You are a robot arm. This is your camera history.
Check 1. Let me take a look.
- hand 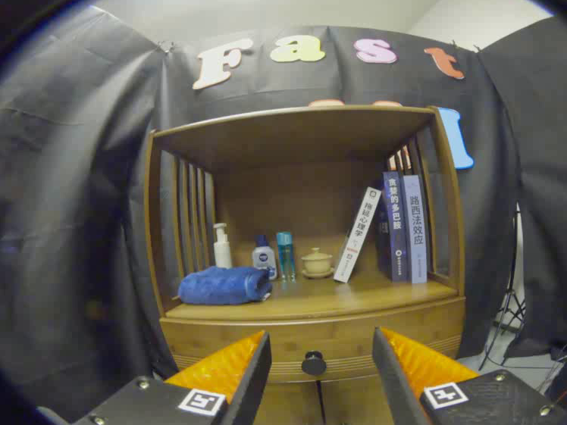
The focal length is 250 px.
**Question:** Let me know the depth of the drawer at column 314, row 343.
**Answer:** Seen from the camera, the drawer at column 314, row 343 lies at a depth of 0.334 m.

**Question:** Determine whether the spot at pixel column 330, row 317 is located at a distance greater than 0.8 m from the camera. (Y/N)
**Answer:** N

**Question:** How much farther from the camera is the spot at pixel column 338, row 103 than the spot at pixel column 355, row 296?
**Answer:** Along the optical axis, the spot at pixel column 338, row 103 is offset behind the spot at pixel column 355, row 296 by 0.403 m.

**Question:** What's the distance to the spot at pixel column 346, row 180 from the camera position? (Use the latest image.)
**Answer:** The camera sees the spot at pixel column 346, row 180 at a depth of 0.720 m.

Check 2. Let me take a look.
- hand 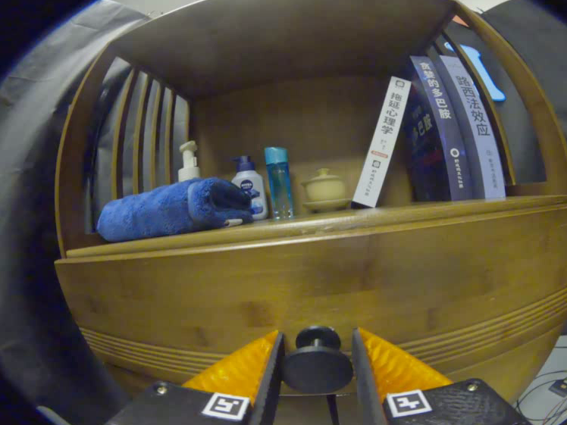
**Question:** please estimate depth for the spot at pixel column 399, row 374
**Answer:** From the viewpoint of this photo, the spot at pixel column 399, row 374 is 0.073 m away.

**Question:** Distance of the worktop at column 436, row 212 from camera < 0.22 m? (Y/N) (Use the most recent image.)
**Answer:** Y

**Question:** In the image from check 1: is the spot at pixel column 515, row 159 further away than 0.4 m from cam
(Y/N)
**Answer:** Y

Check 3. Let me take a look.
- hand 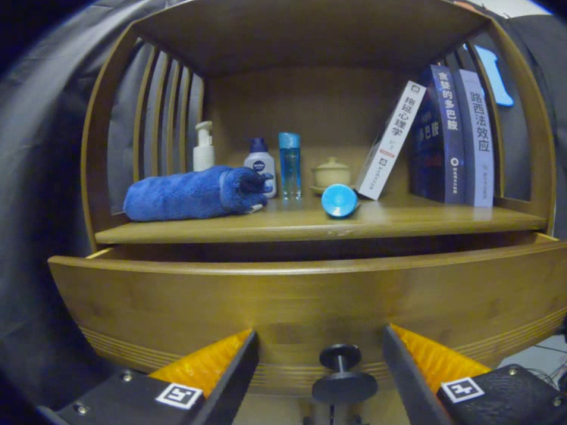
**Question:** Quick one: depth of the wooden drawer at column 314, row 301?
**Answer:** Relative to the camera, the wooden drawer at column 314, row 301 sits at a depth of 0.126 m.

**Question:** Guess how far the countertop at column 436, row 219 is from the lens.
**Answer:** From the lens, the countertop at column 436, row 219 is about 0.202 m away.

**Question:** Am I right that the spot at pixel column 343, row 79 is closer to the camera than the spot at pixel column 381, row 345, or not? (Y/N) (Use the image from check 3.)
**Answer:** N

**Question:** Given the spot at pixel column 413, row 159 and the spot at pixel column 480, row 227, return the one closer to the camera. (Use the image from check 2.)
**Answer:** Between the spot at pixel column 480, row 227 and the spot at pixel column 413, row 159, the nearer to the camera turns out to be the spot at pixel column 480, row 227.

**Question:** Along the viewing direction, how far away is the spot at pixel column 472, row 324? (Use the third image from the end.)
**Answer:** The distance from the camera to the spot at pixel column 472, row 324 is 0.767 m.

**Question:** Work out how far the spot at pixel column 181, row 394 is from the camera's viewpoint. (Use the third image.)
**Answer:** The camera is separated from the spot at pixel column 181, row 394 by 0.059 m.

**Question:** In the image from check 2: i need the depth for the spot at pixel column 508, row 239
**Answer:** From where the picture was taken, the spot at pixel column 508, row 239 is about 0.122 m away.

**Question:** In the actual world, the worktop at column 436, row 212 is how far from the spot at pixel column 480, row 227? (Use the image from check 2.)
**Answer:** As the crow flies, the worktop at column 436, row 212 to the spot at pixel column 480, row 227 is 0.035 m.

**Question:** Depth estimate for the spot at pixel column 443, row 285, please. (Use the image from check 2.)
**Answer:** The spot at pixel column 443, row 285 lies at roughly 0.127 m from the camera.

